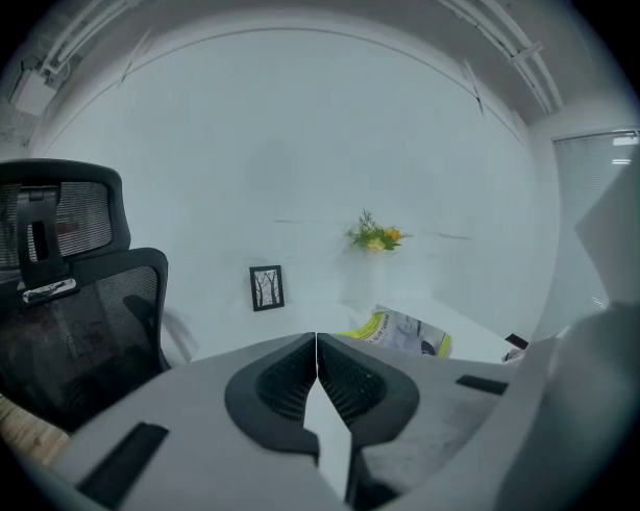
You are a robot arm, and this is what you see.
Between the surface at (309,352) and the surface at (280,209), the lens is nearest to the surface at (309,352).
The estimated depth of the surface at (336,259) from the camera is 594 mm.
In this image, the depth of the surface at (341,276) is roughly 607 mm.
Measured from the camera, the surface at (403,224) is 609 mm away.
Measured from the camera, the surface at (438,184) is 603 mm away.
